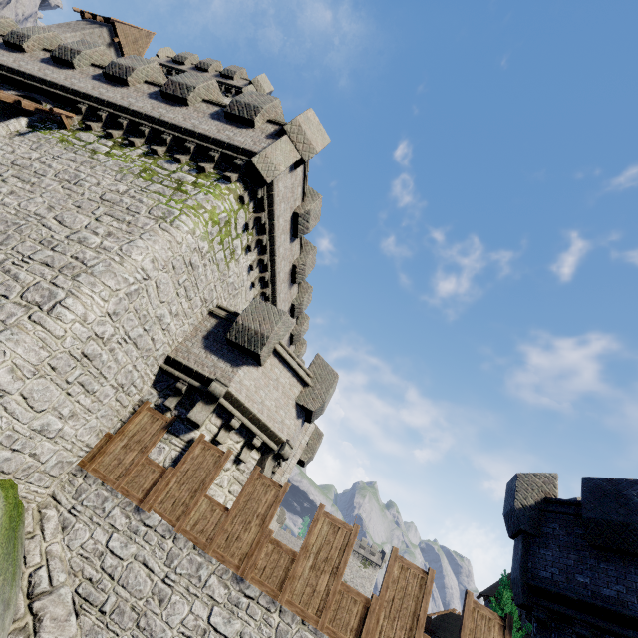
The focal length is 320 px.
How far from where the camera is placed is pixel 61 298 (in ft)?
22.7

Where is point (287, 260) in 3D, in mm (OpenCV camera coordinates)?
(-1497, -2779, 15203)

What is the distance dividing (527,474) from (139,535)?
12180 millimetres

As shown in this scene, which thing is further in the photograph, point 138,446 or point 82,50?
point 82,50

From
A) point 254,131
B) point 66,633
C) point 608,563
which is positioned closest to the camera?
point 66,633

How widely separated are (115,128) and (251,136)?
518cm

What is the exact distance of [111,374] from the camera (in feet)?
27.6

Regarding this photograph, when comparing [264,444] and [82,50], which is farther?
[82,50]

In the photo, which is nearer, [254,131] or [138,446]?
[138,446]

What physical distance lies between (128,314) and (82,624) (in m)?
6.76

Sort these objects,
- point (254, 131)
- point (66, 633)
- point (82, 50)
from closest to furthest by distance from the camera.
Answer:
point (66, 633)
point (254, 131)
point (82, 50)

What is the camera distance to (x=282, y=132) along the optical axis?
1124 centimetres

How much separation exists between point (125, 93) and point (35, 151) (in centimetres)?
435

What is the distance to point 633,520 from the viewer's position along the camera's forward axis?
821 cm

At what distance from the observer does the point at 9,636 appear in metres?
6.39

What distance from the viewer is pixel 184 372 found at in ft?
33.2

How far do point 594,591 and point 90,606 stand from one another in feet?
40.2

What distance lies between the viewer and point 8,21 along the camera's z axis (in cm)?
1537

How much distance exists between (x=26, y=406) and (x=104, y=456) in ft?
9.71

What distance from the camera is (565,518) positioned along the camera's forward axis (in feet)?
32.0

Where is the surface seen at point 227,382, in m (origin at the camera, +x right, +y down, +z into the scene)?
(-2.87, 1.99, 10.02)

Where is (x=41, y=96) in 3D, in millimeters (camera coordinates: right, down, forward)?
(-10960, -8796, 12594)

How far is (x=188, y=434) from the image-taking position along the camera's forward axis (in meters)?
9.48
